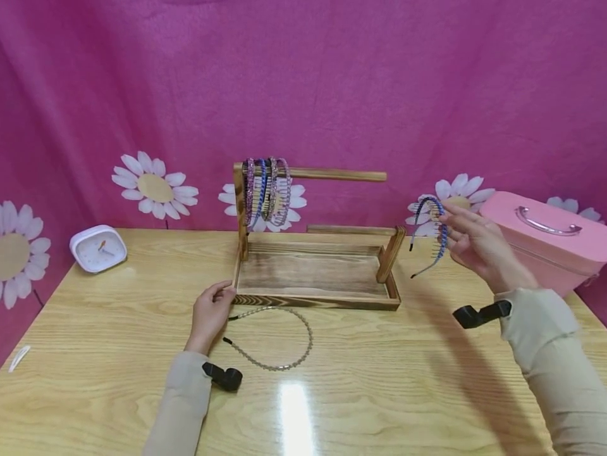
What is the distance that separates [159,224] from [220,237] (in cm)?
14.8

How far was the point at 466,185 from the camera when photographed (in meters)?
0.682

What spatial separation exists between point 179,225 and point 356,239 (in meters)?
0.403

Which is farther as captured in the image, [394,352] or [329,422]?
[394,352]

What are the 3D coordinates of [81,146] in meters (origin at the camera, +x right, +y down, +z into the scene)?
(-0.418, -0.171, 0.549)

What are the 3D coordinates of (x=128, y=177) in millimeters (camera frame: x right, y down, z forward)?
(-356, -115, 606)

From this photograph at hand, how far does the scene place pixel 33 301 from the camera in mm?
491

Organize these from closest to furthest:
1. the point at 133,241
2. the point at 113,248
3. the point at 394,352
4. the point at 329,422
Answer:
the point at 329,422 → the point at 394,352 → the point at 113,248 → the point at 133,241

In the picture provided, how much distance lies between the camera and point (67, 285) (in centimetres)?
56.7

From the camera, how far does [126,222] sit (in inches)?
26.81

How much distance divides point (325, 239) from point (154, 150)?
0.406m

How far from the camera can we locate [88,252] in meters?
0.566

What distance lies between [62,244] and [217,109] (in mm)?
411

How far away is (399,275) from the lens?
26.45 inches

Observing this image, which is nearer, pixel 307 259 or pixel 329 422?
pixel 329 422

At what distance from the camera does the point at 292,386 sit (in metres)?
0.472

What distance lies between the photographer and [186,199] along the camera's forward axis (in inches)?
25.07

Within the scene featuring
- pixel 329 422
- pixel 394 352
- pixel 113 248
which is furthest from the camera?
pixel 113 248

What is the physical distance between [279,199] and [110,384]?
0.399 metres

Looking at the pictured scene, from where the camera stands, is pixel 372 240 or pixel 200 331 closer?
pixel 200 331

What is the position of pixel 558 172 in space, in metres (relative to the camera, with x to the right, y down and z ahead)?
(0.472, -0.114, 0.660)

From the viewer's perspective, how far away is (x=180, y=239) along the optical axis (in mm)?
695

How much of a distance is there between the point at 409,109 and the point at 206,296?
1.600 feet
